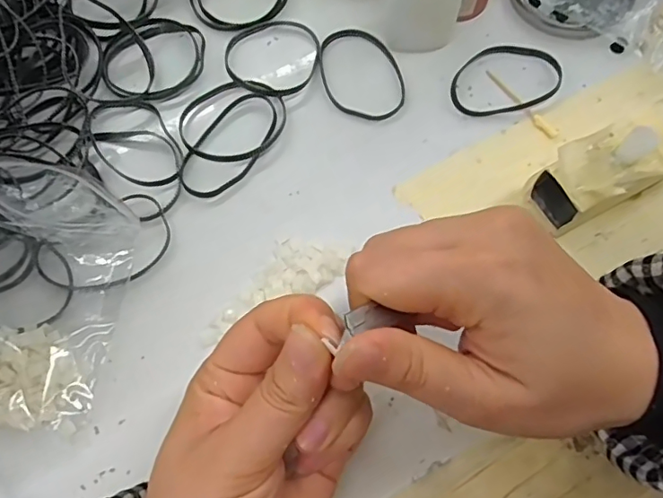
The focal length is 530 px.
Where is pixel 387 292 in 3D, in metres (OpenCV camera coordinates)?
(0.018, 0.015, 0.176)

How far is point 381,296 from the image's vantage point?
177 mm

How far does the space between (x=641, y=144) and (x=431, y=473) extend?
0.630 feet

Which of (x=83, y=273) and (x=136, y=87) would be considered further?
(x=136, y=87)

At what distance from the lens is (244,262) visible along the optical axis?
11.20 inches

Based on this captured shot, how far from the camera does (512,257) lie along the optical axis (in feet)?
0.57

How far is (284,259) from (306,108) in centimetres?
10.0

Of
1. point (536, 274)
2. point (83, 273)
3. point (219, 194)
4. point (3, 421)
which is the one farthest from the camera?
point (219, 194)

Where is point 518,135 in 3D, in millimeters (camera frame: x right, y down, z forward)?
(111, -67, 321)

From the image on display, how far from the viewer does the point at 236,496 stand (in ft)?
0.55

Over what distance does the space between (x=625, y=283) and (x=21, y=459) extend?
0.947 feet

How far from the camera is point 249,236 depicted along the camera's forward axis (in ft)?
0.95

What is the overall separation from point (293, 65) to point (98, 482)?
0.26 m

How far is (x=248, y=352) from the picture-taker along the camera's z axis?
19.3 cm

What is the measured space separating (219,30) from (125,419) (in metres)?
0.24

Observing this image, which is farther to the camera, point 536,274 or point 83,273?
point 83,273

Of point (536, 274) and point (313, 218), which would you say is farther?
point (313, 218)

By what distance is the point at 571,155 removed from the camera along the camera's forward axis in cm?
27.2

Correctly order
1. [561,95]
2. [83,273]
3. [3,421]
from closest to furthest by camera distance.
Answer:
[3,421], [83,273], [561,95]

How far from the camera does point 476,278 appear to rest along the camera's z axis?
0.557 feet

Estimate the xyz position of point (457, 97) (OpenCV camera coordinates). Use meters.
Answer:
(0.078, -0.093, 0.331)

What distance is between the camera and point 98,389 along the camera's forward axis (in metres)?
0.25

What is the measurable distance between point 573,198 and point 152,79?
0.820ft
